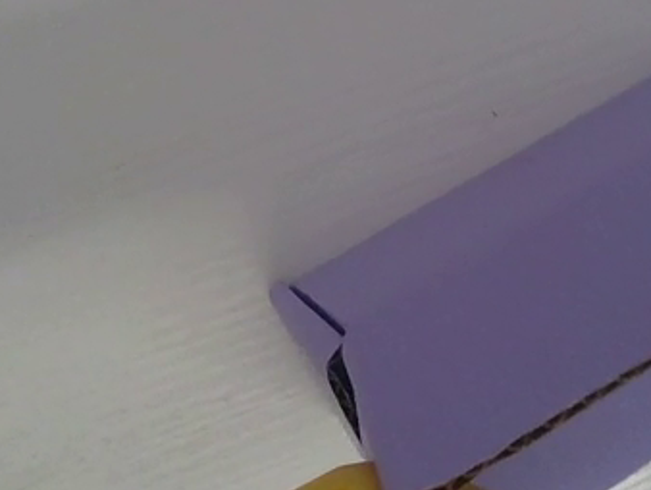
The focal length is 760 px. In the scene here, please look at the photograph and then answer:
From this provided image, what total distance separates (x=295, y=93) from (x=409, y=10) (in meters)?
0.042

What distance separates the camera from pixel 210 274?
0.687 feet

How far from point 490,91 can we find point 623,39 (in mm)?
48

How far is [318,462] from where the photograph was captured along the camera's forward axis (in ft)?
0.692

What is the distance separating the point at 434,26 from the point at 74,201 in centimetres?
11.3

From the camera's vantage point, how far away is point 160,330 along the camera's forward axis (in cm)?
20.7

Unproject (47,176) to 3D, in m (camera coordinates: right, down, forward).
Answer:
(-0.074, -0.018, 0.203)

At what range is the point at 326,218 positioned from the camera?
215mm

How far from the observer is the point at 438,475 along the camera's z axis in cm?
8.1

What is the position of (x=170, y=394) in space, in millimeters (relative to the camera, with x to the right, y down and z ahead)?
(-41, 40, 205)

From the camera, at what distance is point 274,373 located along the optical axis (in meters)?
0.210

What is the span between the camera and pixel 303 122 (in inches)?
8.43

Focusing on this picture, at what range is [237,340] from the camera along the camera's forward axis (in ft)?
0.687

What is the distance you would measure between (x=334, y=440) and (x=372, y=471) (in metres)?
0.128

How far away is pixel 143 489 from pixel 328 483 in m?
0.132

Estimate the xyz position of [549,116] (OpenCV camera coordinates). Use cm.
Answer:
(6.8, -3.9, 22.6)

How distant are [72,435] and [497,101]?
151mm

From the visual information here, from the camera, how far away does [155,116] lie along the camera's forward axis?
207 millimetres
